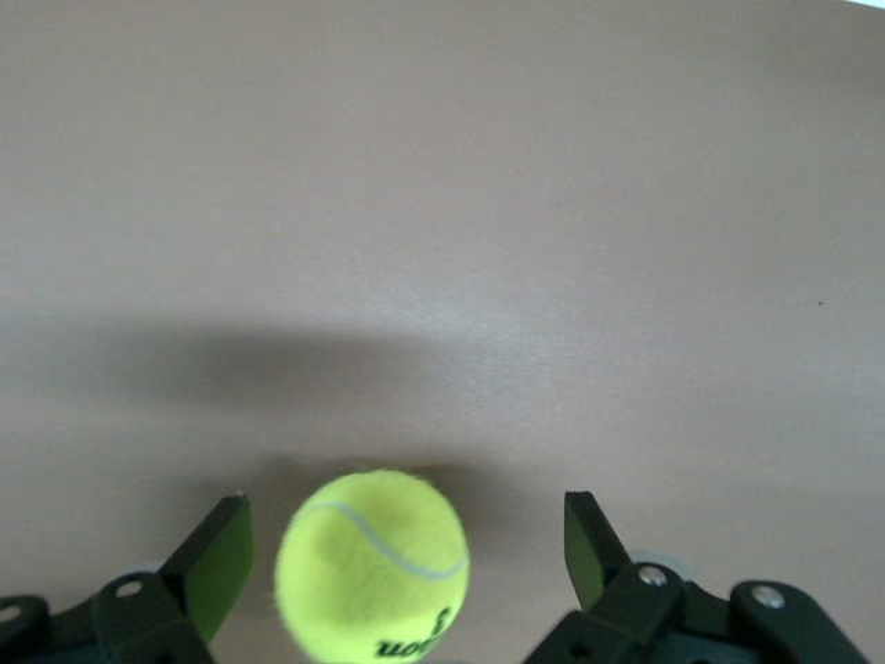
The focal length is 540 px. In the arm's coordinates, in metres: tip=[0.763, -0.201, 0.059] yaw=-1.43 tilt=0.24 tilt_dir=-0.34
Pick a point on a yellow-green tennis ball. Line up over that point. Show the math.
Yellow-green tennis ball: pixel (374, 560)
Spot straight below the gripper: (408, 520)
Offset right in the picture ≈ -0.012 m
Offset up in the picture ≈ -0.010 m
Picture right, in the arm's axes = (cos(yaw), sin(yaw)) = (cos(-1.43), sin(-1.43)) = (0.140, -0.990)
Picture up, in the arm's axes = (-sin(yaw), cos(yaw)) = (0.990, 0.140)
Move = offset right · picture right + offset up · picture up = -0.012 · (0.140, -0.990) + (-0.010) · (0.990, 0.140) = (-0.012, 0.010) m
Target = tip + move = (0.763, -0.201) + (-0.012, 0.010) = (0.751, -0.191) m
Length of the move = √((-0.012)² + 0.010²) = 0.016 m
Lined up before moving (within 0.02 m)? 0.016 < 0.02, so yes
